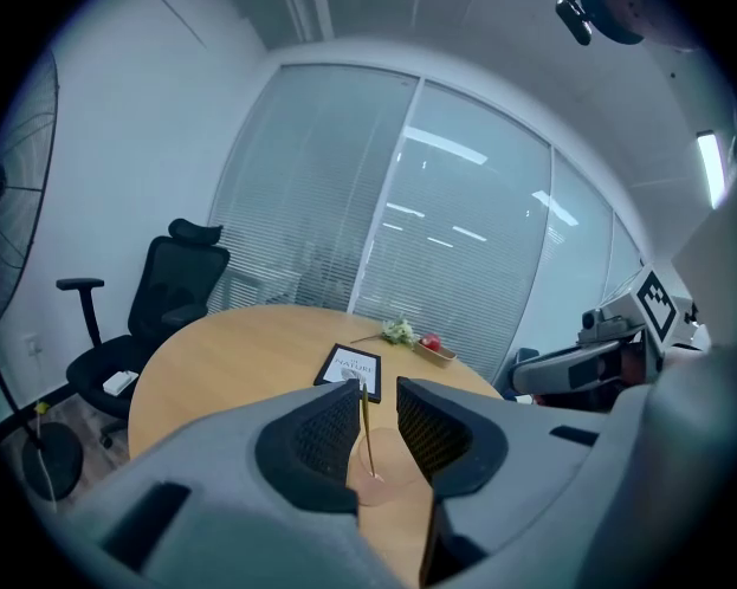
[request] Report the depth value at the spot at pixel <427, 367>. Measure in millimeters. Digits only.
[reply] 584
[request] I'd like the distance from the camera to the spot at pixel <303, 222>. Measure in millimeters. Digits only.
[reply] 899
[request] Is the spot at pixel <277, 276> nearer the camera than the spot at pixel <346, 332> is? Return a boolean.
[reply] false
[request] how far away is the spot at pixel <270, 176> from the camera in this shot
Measure in millimeters. Digits only.
[reply] 848
[request] Report the point-to-point distance between the spot at pixel <427, 367> and the spot at pixel <346, 332>. Measure in millimeters. Digits only.
[reply] 329
[request] How far into the scene is the spot at pixel <448, 224>, counting from the camera, in millimeters? Digits only.
[reply] 868
[request] Please give distance of the spot at pixel <448, 224> from the spot at pixel <479, 222>. Measure in millimeters. Digits only.
[reply] 191
